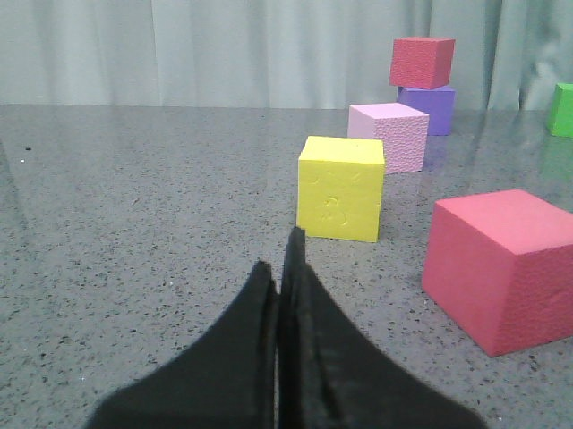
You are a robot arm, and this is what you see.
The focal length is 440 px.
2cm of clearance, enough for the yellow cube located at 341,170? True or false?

false

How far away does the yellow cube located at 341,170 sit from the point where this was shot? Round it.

30cm.

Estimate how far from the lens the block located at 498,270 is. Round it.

Looks like 21cm.

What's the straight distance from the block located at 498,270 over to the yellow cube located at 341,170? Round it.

Best guess: 13cm.

